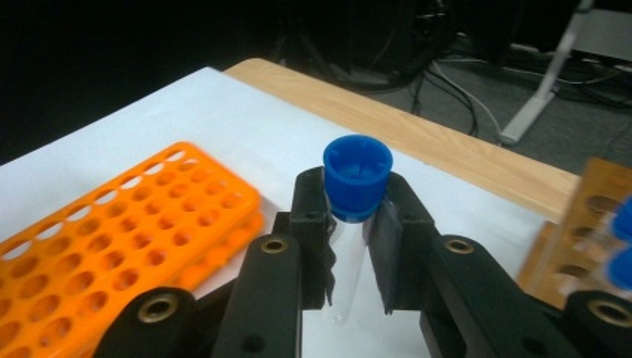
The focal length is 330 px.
the blue cap at (356, 155) longest dimension (centimetres)	2.1
closer: the blue cap at (356, 155) or the orange rack	blue cap
the blue cap at (356, 155) breadth (centimetres)	1.3
